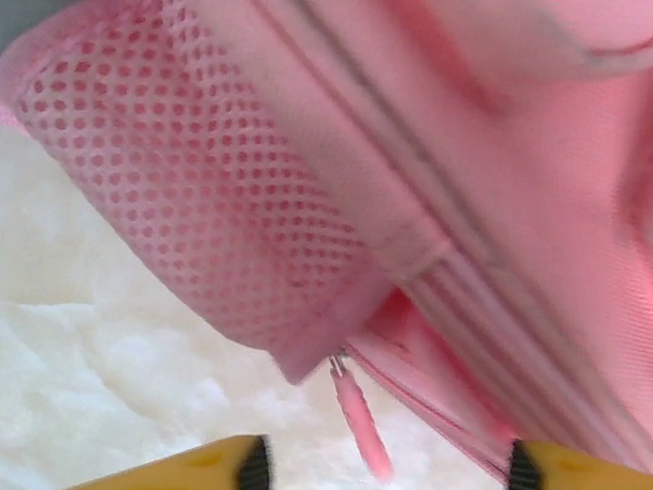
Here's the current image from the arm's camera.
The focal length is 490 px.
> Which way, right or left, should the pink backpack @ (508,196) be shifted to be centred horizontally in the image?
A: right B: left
B
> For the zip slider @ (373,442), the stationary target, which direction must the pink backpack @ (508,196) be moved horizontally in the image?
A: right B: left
B
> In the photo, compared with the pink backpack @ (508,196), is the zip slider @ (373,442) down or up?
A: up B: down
B
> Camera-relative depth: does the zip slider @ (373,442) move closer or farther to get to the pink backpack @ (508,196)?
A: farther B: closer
B
